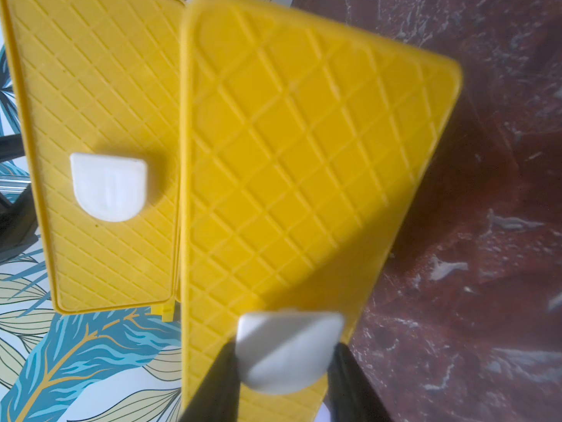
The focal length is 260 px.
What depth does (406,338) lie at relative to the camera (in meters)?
0.19

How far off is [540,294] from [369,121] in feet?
0.43

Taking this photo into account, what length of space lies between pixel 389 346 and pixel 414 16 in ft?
0.77

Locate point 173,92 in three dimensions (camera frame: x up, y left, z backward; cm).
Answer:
(5.9, 5.7, -13.7)

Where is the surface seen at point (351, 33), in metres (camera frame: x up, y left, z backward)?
(0.035, -0.015, -0.055)

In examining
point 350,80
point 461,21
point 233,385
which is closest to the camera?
point 350,80

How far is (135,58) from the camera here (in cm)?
12.5

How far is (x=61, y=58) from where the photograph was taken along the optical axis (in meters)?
0.12

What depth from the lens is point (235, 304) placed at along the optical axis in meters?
0.09

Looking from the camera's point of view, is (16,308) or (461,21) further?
(16,308)

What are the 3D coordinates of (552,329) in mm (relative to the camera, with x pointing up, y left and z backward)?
(-51, -124, -119)

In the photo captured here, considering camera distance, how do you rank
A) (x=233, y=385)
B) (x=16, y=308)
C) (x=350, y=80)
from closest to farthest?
(x=350, y=80) < (x=233, y=385) < (x=16, y=308)

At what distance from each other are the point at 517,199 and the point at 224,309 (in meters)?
0.15

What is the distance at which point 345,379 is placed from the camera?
7.5cm

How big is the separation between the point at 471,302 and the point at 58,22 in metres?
0.24

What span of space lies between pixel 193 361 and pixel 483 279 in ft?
0.51

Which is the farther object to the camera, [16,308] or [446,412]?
[16,308]

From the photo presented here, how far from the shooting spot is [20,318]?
0.61 m

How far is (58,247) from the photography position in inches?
6.22

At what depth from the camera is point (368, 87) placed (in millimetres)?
61

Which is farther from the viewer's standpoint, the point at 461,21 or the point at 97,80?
the point at 461,21

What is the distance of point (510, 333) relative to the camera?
0.438 feet

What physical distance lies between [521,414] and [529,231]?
84 millimetres
